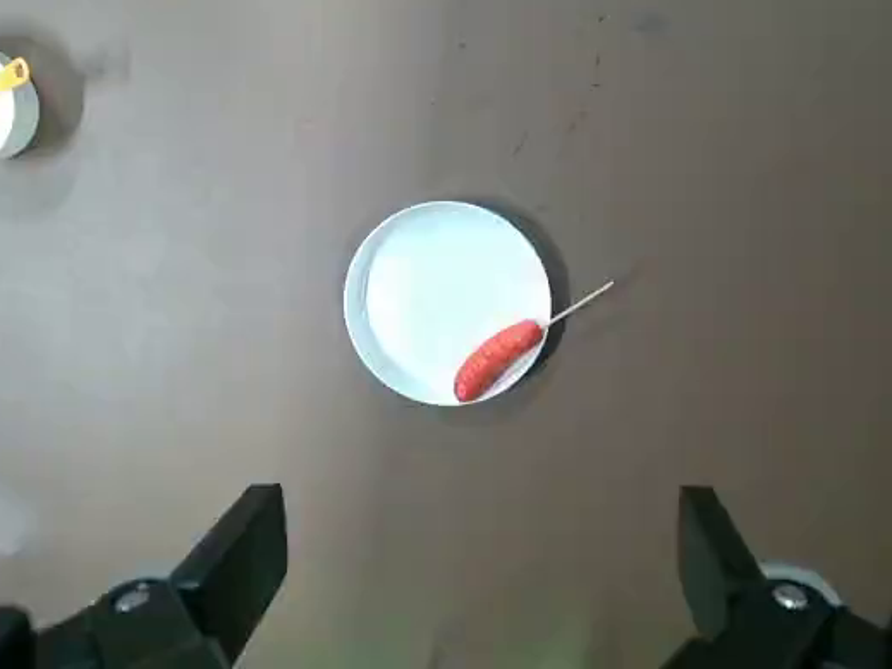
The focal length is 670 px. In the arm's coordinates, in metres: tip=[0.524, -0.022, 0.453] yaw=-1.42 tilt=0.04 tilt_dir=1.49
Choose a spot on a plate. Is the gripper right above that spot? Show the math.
Plate: pixel (446, 274)
Where the gripper would land: (532, 269)
Gap right in the picture ≈ -0.078 m
Gap up in the picture ≈ -0.005 m
Picture right, in the arm's axes = (cos(yaw), sin(yaw)) = (cos(-1.42), sin(-1.42)) = (0.150, -0.989)
Picture up, in the arm's axes = (-sin(yaw), cos(yaw)) = (0.989, 0.150)
Move = gap right · picture right + gap up · picture up = -0.078 · (0.150, -0.989) + (-0.005) · (0.989, 0.150) = (-0.017, 0.076) m
Target = tip + move = (0.524, -0.022) + (-0.017, 0.076) = (0.507, 0.054) m
Distance to move = √((-0.017)² + 0.076²) = 0.078 m
Lined up (within 0.02 m)? 0.078 ≥ 0.02, so no
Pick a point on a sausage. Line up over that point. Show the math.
Sausage: pixel (514, 341)
Where the gripper would land: (532, 269)
Gap right in the picture ≈ -0.015 m
Gap up in the picture ≈ -0.061 m
Picture right, in the arm's axes = (cos(yaw), sin(yaw)) = (cos(-1.42), sin(-1.42)) = (0.150, -0.989)
Picture up, in the arm's axes = (-sin(yaw), cos(yaw)) = (0.989, 0.150)
Move = gap right · picture right + gap up · picture up = -0.015 · (0.150, -0.989) + (-0.061) · (0.989, 0.150) = (-0.063, 0.006) m
Target = tip + move = (0.524, -0.022) + (-0.063, 0.006) = (0.461, -0.016) m
Distance to move = √((-0.063)² + 0.006²) = 0.063 m
Already lined up (within 0.02 m)? 0.063 ≥ 0.02, so no
